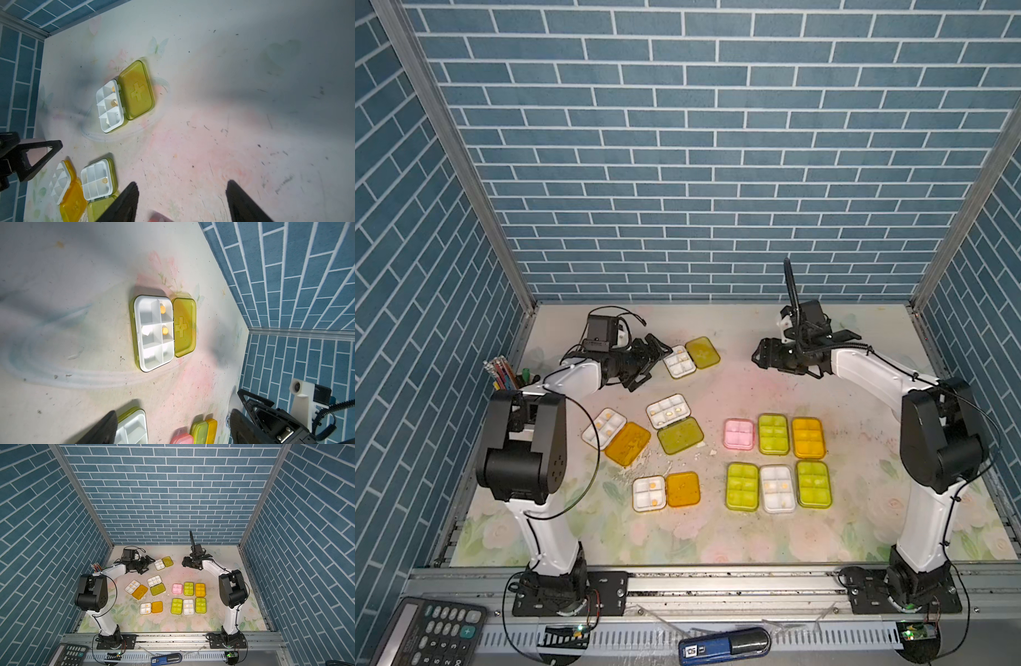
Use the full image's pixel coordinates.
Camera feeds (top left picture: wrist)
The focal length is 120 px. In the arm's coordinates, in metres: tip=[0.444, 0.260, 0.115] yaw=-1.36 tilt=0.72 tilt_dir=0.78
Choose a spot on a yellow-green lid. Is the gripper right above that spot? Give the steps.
Yellow-green lid: at (137, 91)
Spot straight below the gripper: (208, 159)
Error right in the picture: about -0.136 m
Error up in the picture: about 0.111 m
Picture right, in the arm's axes = (cos(yaw), sin(yaw)) = (cos(-1.36), sin(-1.36)) = (0.209, -0.978)
Picture up, in the arm's axes = (-sin(yaw), cos(yaw)) = (0.978, 0.209)
Move = error right * picture right + error up * picture up = -0.136 * (0.209, -0.978) + 0.111 * (0.978, 0.209) = (0.080, 0.156) m
New position = tip + move = (0.444, 0.260) + (0.080, 0.156) = (0.524, 0.416) m
Length of the move = sqrt(0.080^2 + 0.156^2) = 0.175 m
Lined up (within 0.02 m)? 0.175 >= 0.02, so no
